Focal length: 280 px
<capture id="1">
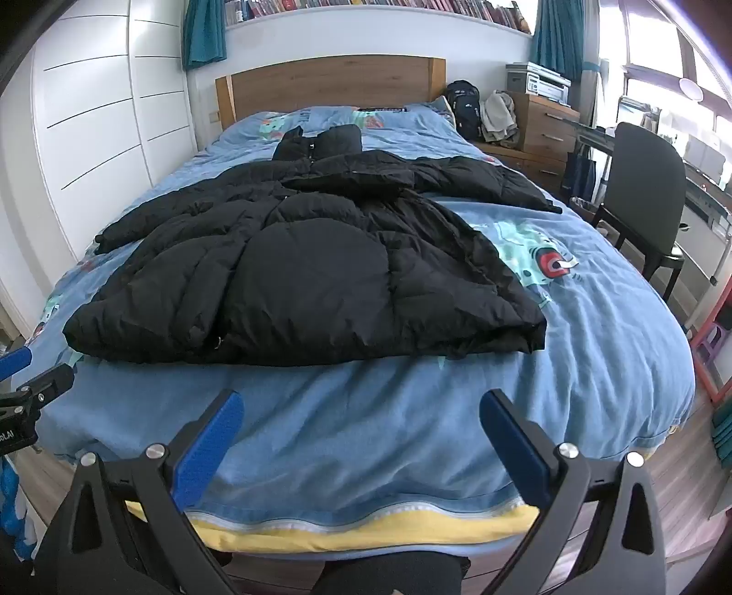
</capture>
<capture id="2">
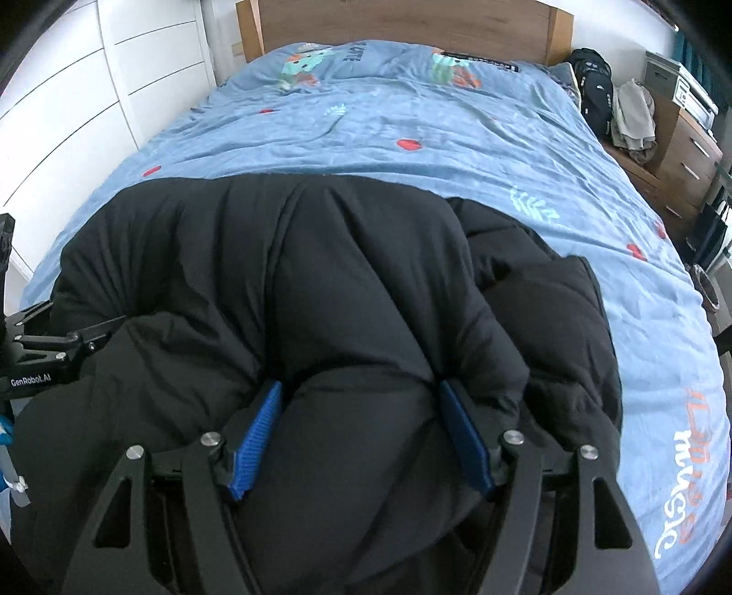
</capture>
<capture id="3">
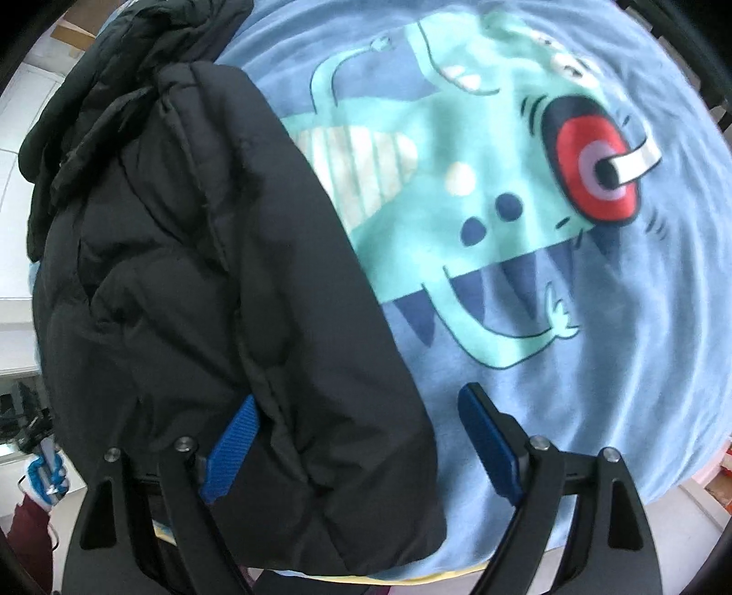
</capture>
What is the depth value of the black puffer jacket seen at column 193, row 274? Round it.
11 centimeters.
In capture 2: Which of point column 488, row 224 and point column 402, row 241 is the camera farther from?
Point column 488, row 224.
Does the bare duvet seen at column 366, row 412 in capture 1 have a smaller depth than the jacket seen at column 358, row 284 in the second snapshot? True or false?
False.
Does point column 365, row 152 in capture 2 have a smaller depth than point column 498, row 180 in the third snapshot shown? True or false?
False.
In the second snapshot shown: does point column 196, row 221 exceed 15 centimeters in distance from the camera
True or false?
False.
